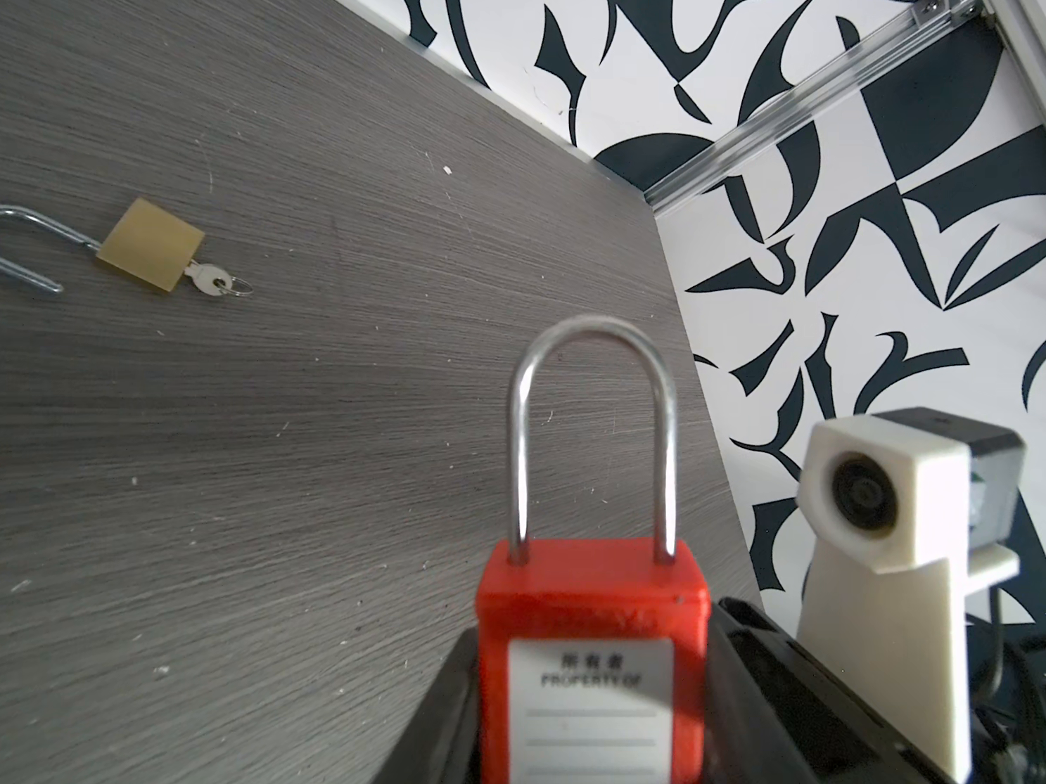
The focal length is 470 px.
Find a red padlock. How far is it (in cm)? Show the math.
Location: (594, 611)
Opposite edges: (485, 572), (700, 572)
Apparent size = 700 - 485 = 215 px
Actual size ≈ 3.8 cm
Depth = focal length · actual size / apparent size = 470 · 3.8 / 215 = 8.3 cm
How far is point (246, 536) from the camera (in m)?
0.217
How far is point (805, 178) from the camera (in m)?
0.658
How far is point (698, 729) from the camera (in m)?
0.080
